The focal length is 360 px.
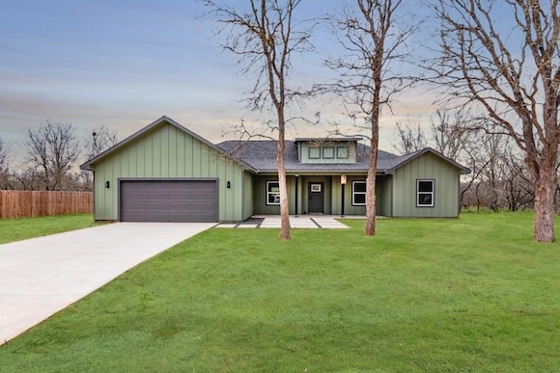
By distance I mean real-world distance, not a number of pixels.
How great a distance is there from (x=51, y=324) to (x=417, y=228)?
459 inches

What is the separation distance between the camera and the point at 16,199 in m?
18.6

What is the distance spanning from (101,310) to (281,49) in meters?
8.63

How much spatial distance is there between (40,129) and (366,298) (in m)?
35.0

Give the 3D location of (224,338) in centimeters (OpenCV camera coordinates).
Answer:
(-53, 147, 349)

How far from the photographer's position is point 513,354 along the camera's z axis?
313 cm

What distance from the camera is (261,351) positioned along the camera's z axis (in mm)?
3230

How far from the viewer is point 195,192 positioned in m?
15.7

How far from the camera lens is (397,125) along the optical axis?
33480 millimetres

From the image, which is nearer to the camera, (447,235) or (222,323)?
(222,323)

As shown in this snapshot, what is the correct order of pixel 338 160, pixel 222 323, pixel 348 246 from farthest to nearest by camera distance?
1. pixel 338 160
2. pixel 348 246
3. pixel 222 323

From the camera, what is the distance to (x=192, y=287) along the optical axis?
5321 millimetres

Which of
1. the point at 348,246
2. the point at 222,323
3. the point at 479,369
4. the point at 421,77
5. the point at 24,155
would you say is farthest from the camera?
the point at 24,155

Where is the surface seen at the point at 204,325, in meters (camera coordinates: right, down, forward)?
(-0.80, 1.47, 3.85)

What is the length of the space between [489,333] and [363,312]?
4.15ft

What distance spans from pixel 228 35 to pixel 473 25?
281 inches

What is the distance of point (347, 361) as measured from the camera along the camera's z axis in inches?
118

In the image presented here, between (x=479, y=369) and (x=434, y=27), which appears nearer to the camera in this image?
(x=479, y=369)

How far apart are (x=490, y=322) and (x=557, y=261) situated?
183 inches

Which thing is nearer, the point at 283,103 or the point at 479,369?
the point at 479,369

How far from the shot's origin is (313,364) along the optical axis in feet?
9.70

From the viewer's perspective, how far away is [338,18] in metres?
11.3

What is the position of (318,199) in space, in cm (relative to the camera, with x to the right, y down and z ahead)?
(211, 75, 2012)
